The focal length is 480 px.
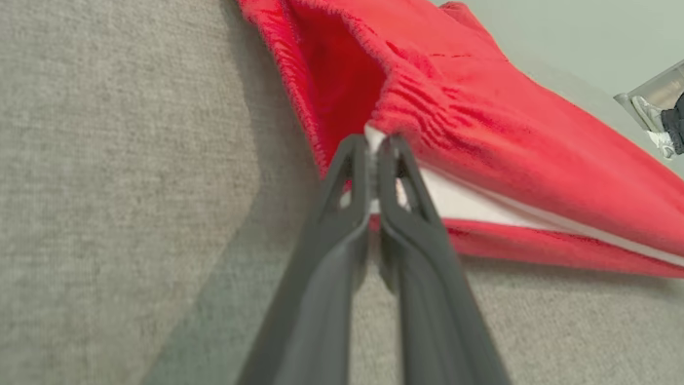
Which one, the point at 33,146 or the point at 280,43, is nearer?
the point at 33,146

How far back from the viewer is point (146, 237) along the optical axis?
11.0 centimetres

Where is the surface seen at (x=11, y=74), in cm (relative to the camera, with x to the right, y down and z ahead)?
(-7.6, -2.7, 10.6)

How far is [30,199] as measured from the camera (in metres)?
0.10

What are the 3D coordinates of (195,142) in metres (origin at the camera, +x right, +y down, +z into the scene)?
(-0.040, -0.014, 0.129)

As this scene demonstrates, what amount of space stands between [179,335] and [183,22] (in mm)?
96

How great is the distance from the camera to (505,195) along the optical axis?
164 millimetres

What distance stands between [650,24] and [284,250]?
968mm

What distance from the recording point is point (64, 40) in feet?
0.39

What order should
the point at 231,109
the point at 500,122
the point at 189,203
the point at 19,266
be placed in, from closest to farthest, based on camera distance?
the point at 19,266 → the point at 189,203 → the point at 231,109 → the point at 500,122

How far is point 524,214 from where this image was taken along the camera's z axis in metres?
0.17

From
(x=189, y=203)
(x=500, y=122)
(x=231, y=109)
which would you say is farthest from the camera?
(x=500, y=122)

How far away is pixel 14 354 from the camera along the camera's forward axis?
8.7 cm

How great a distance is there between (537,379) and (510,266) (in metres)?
0.04

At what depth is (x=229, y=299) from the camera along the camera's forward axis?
4.58 inches

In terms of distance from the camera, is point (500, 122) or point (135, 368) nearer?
point (135, 368)

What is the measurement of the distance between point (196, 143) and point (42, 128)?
0.04 meters

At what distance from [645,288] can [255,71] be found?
0.24 meters

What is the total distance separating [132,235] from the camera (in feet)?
0.35

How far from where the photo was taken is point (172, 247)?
0.371ft

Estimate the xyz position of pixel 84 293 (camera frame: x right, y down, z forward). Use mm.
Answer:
(-51, 20, 98)

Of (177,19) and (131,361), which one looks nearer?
(131,361)
